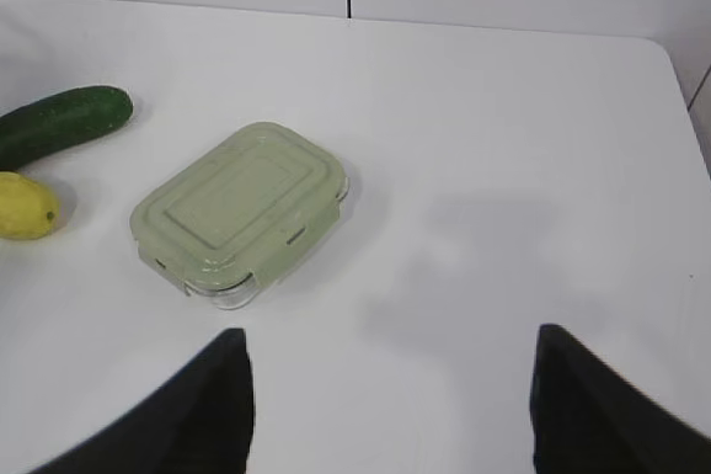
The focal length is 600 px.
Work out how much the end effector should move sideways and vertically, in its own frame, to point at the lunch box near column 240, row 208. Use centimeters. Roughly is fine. left by 10 centimeters, then down by 8 centimeters
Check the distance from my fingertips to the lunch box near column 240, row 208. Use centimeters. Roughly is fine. 32 centimeters
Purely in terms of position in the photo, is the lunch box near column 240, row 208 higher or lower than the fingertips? higher
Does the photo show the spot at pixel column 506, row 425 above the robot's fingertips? no
